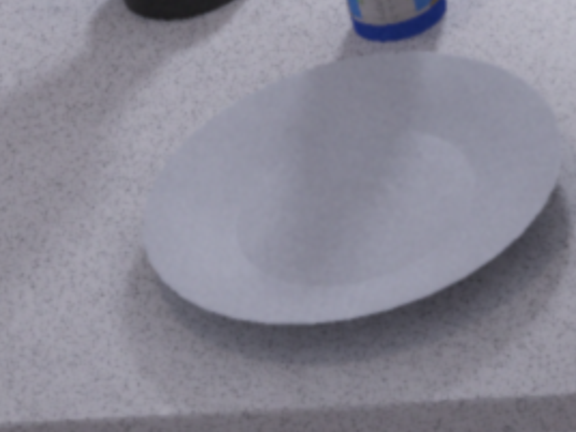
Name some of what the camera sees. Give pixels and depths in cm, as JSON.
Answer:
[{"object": "plate", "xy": [353, 188], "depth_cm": 124.5}]

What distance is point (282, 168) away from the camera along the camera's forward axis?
128.0 centimetres

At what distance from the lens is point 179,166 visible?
127.9 centimetres

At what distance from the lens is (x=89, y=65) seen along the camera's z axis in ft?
4.748

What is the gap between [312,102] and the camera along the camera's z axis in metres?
1.310

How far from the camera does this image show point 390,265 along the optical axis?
117.8 centimetres

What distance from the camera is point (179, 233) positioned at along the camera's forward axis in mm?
1233

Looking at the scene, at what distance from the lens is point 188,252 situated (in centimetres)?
121.7

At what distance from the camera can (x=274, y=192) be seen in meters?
1.262
